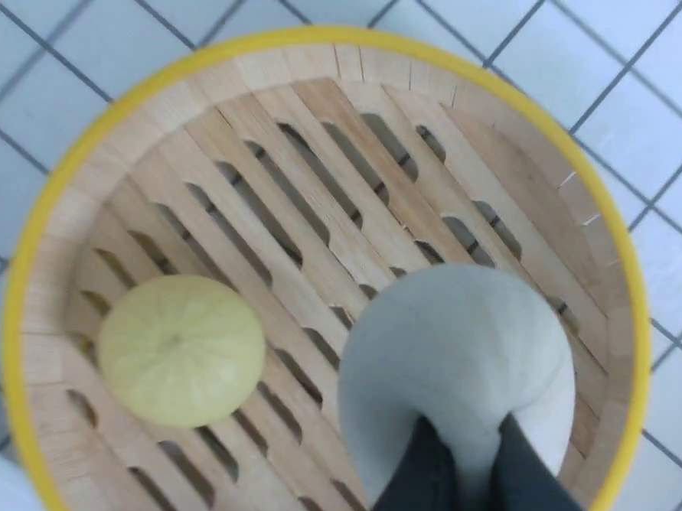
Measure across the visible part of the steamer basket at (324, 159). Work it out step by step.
Physical span ~ 22.0 cm
Edge pixels: (3, 324), (632, 251)
Span in pixels = sqrt((632 - 3)**2 + (324 - 251)**2) = 633 px
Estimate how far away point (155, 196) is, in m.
0.273
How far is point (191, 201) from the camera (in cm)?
27.5
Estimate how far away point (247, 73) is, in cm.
25.9
